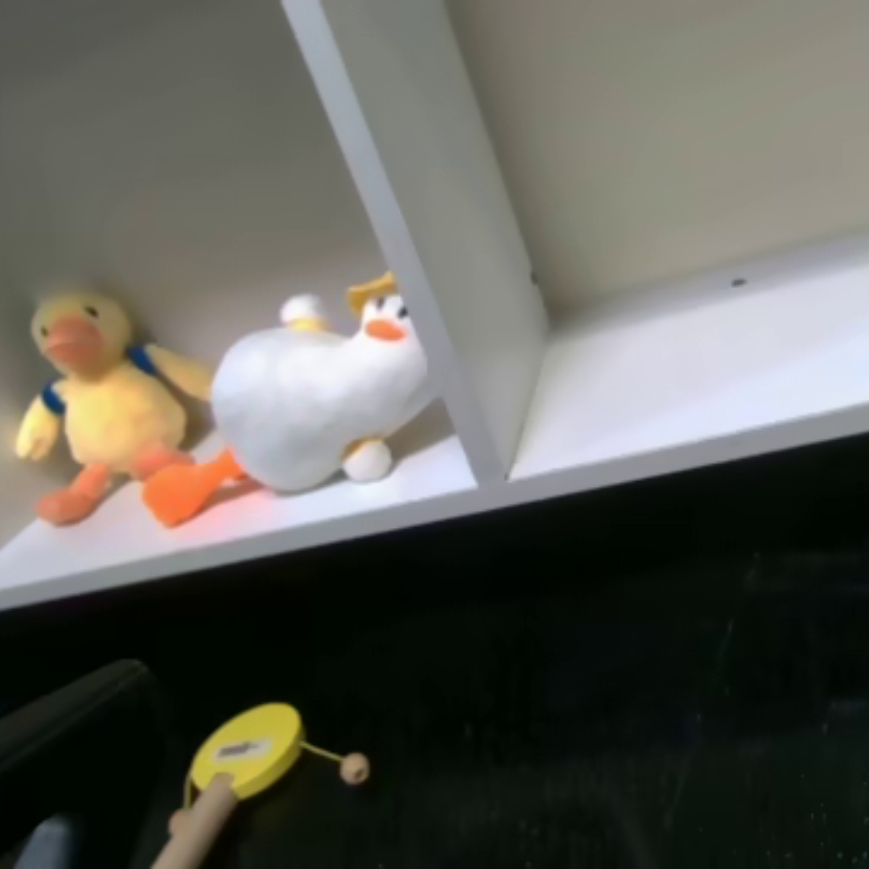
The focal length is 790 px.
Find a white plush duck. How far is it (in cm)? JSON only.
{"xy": [319, 389], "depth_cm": 34.2}
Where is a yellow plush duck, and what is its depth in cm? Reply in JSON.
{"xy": [117, 406], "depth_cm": 44.6}
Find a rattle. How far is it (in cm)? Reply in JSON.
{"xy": [257, 747], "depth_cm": 34.9}
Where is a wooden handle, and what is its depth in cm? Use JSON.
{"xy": [201, 824], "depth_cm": 31.4}
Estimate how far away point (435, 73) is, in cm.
35.7
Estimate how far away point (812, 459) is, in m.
0.42
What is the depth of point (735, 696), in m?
0.31
